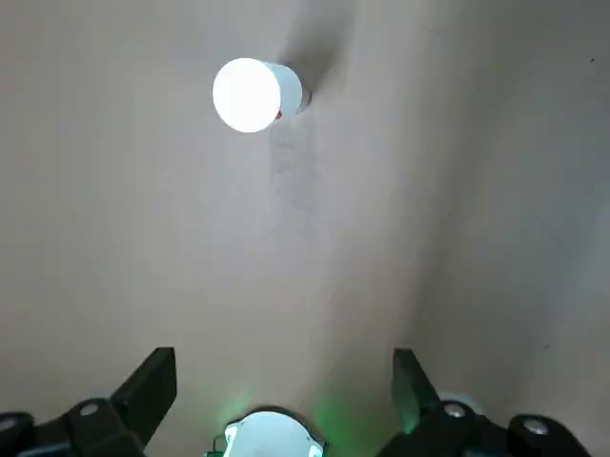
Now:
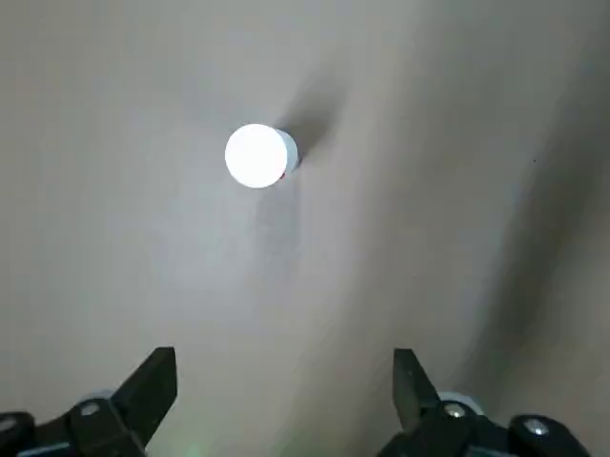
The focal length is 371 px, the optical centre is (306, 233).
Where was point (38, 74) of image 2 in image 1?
[28, 41]
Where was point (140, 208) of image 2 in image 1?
[153, 171]
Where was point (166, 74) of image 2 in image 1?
[154, 20]
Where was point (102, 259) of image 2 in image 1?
[126, 226]
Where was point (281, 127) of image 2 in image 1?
[282, 61]
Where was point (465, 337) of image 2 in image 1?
[510, 275]
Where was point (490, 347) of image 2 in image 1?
[539, 283]
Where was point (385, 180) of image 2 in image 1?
[407, 108]
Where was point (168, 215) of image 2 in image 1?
[181, 175]
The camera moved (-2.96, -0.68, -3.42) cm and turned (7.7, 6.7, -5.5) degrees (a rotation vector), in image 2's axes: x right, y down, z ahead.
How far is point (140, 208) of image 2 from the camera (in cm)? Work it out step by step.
In image 1: (153, 171)
Lens distortion: small
With the camera's turn undone = (153, 171) rotated by (-7.7, -6.7, 5.5) degrees = (107, 202)
Shift in x = 107 - 140 = -33 px
Pixels from centre = 107 - 306 = -199 px
Depth = (focal length * move right - pixels from centre * move ahead) / shift = (371 * (-2.96) - (-199) * (-3.42)) / (-33) = (-1098.16 - 680.58) / (-33) = -1778.74 / (-33) = 53.9 cm
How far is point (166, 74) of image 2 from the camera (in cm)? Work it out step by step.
In image 1: (154, 20)
Lens distortion: small
With the camera's turn undone = (154, 20) rotated by (-7.7, -6.7, 5.5) degrees = (132, 58)
Shift in x = 132 - 166 = -34 px
Pixels from centre = 132 - 306 = -174 px
Depth = (focal length * move right - pixels from centre * move ahead) / shift = (371 * (-2.96) - (-174) * (-3.42)) / (-34) = (-1098.16 - 595.08) / (-34) = -1693.24 / (-34) = 49.8 cm
